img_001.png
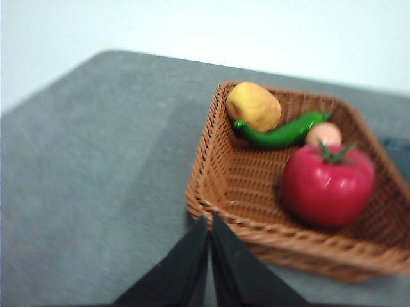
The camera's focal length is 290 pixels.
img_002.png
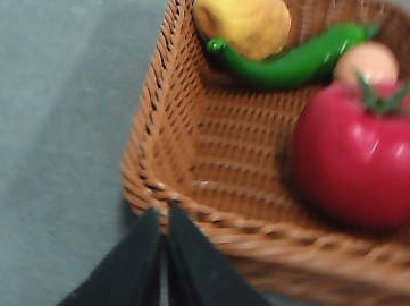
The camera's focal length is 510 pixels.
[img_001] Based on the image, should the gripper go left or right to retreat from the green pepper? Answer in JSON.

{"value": "left"}

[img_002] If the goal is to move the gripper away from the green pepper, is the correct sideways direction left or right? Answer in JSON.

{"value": "left"}

